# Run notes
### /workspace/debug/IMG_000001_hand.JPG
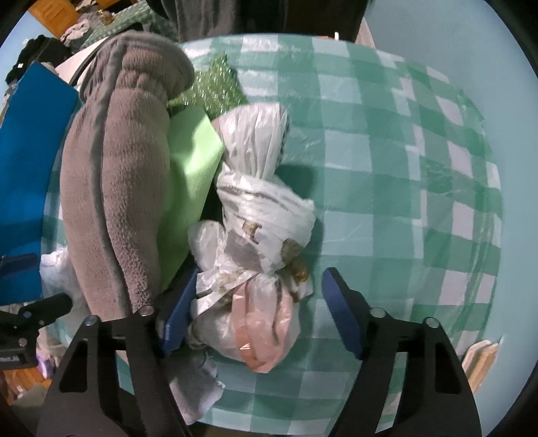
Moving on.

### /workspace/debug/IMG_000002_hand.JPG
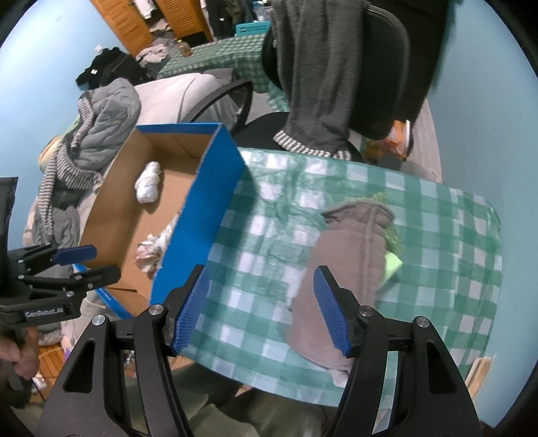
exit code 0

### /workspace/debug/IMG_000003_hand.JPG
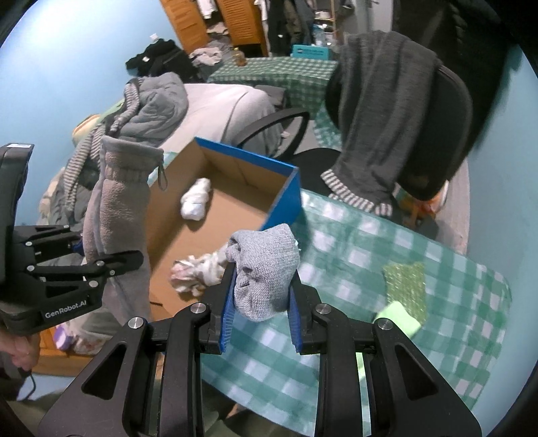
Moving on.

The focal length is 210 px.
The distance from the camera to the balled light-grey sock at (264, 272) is 9.0 cm.
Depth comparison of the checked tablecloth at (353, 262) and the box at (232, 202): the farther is the box.
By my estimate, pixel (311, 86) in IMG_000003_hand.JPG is 120.4 cm from the camera.
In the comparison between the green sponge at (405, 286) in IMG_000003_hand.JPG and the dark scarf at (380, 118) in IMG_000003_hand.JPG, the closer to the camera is the green sponge.
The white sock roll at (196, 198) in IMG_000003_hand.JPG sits 38.8 cm from the camera.
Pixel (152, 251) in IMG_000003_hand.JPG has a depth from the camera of 38.9 cm.
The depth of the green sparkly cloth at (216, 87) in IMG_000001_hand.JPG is 13.0 cm.
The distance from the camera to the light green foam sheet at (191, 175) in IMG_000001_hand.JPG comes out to 9.7 cm.
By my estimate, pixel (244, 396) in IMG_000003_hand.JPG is 23.9 cm from the camera.
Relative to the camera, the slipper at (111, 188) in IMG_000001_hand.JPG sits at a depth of 7.2 cm.
